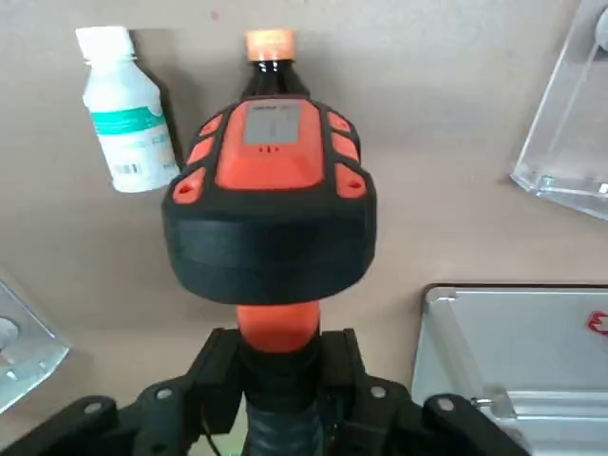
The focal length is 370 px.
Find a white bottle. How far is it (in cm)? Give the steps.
Position in the image: (121, 97)
Edge pixels: (91, 114), (159, 98)
Span in the image = sqrt((159 - 91)^2 + (114 - 98)^2) = 70 px
Physical span ≈ 4.2 cm
Distance from the camera = focal length * physical span / span in the image = 370 * 4.2 / 70 = 22.2 cm
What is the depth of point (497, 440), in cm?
8.2
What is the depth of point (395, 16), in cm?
22.7
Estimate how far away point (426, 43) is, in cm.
23.3
